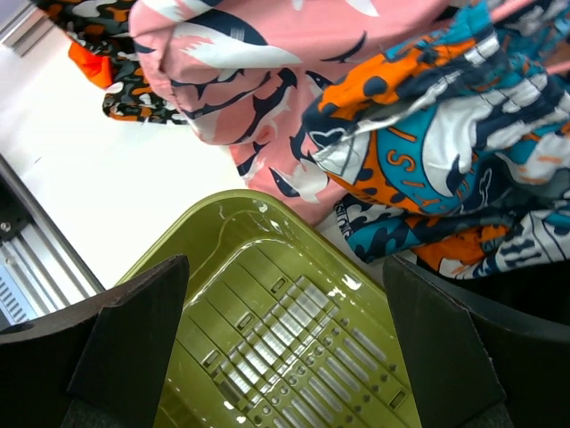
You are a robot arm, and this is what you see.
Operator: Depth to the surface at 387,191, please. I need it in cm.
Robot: 25.3 cm.
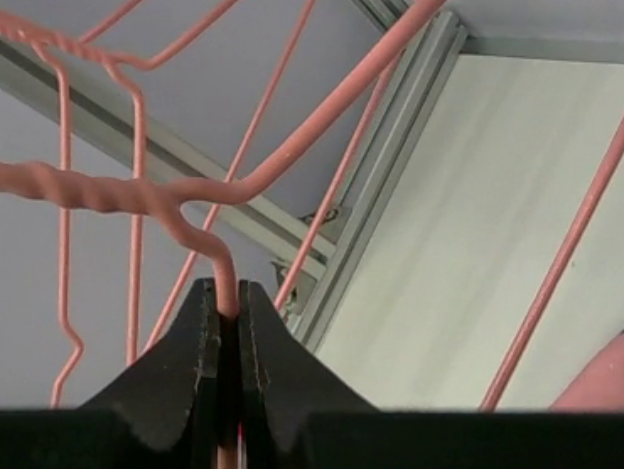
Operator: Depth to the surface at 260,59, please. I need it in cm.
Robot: 65.4 cm.
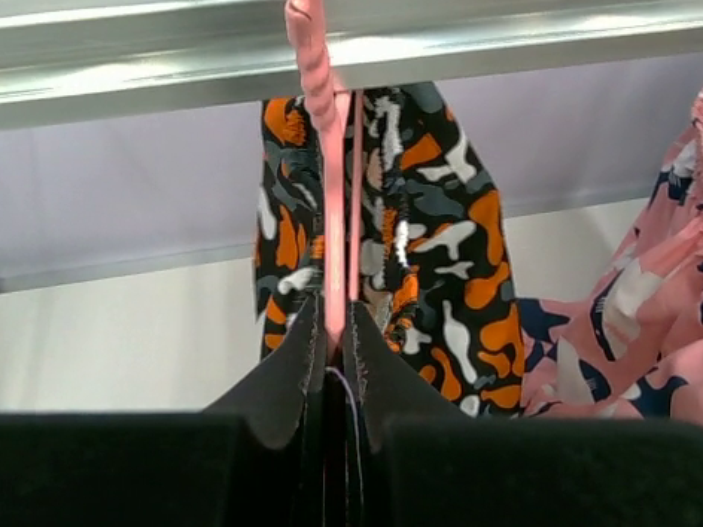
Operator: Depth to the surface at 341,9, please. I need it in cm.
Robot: 14.4 cm.
